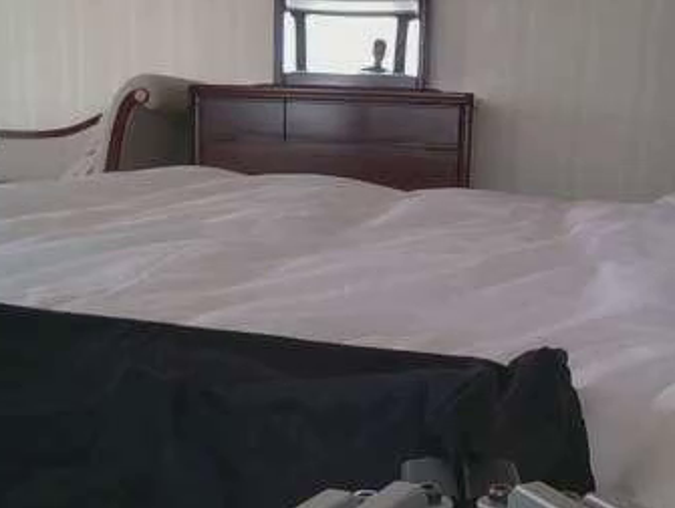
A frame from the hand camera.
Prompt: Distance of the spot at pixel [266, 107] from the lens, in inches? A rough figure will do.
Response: 129 in.

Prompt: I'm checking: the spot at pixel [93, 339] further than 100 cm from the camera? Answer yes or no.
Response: No

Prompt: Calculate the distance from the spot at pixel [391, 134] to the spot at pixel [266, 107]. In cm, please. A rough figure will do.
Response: About 52 cm.

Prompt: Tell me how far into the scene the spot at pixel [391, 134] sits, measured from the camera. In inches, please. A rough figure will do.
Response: Around 125 in.

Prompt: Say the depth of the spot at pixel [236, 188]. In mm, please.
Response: Around 1423 mm.

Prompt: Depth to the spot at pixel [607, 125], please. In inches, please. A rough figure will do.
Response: Estimated at 137 in.

